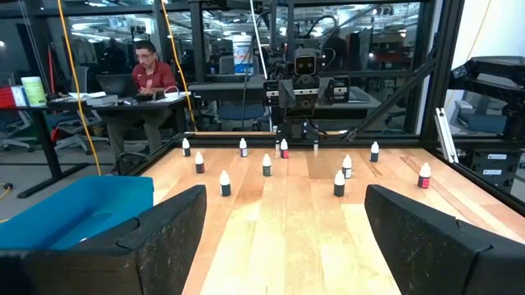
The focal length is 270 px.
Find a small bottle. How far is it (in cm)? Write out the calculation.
Location: (423, 181)
Endpoints: (423, 188), (425, 162)
Apparent size = √((425 − 423)² + (188 − 162)²) = 26 px
Physical size ≈ 5.0 cm
Distance = focal length × physical size ÷ apparent size = 270 × 5.0 ÷ 26 = 51.9 cm
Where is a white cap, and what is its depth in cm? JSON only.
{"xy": [225, 177], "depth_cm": 50.4}
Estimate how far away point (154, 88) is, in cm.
212.1
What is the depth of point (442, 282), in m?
0.07
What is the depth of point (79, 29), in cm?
310.8
